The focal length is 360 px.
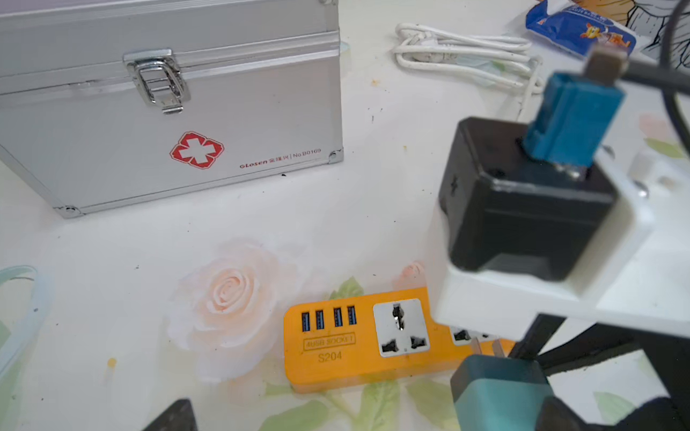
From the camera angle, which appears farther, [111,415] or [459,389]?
[111,415]

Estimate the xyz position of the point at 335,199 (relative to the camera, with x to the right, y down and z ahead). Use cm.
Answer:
(-0.8, -1.4, 34.3)

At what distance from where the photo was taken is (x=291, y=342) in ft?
0.792

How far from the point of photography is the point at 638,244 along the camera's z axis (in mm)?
74

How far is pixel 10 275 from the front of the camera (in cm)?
31.2

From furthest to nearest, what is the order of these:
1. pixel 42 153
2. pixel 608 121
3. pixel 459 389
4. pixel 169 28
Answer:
pixel 42 153, pixel 169 28, pixel 459 389, pixel 608 121

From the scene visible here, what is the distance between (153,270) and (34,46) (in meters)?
0.160

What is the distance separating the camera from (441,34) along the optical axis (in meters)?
0.439

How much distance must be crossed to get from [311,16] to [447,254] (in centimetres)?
21.1

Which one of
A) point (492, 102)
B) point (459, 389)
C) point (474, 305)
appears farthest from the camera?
point (492, 102)

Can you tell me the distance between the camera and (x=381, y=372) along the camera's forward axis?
23.1 centimetres

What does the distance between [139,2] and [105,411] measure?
246 mm

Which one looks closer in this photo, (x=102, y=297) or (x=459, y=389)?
(x=459, y=389)

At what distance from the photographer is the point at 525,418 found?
5.89 inches

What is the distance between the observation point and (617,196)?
0.076m

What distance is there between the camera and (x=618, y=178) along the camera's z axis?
80 millimetres

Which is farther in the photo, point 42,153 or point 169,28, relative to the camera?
point 42,153

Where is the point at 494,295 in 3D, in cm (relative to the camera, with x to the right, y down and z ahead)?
(3.8, 1.9, 9.0)

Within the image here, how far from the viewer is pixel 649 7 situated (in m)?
0.486

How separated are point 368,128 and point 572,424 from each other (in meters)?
0.343

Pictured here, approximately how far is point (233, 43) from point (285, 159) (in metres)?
0.113

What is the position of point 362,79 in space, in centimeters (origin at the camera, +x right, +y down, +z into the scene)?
(2.3, -15.5, 43.9)

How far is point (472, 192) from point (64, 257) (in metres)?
0.356
